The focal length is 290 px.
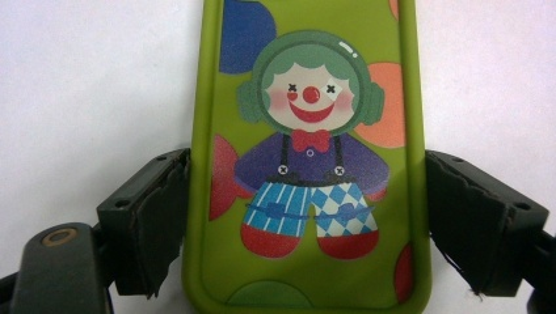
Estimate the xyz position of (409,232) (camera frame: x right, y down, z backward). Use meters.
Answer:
(0.038, 0.021, -0.081)

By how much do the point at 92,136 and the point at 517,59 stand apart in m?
0.16

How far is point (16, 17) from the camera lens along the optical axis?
0.371 feet

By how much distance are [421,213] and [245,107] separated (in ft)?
0.20

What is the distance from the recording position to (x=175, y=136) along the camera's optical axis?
105 millimetres

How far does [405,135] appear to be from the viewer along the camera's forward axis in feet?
0.28

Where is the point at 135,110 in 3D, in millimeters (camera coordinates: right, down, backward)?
(-53, -18, -106)

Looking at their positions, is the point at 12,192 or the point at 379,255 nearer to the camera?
the point at 379,255

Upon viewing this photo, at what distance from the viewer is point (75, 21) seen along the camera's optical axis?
0.11 m

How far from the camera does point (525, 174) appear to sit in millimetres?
102

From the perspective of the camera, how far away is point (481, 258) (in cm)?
6.2

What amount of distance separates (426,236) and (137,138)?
102 millimetres

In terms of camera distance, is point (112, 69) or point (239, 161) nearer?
point (239, 161)

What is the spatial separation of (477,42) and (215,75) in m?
0.10

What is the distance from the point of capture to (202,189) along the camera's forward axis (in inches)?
3.28

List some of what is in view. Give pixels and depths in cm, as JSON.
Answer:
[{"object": "green phone case", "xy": [308, 162], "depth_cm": 8.5}]

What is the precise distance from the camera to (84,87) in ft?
0.35
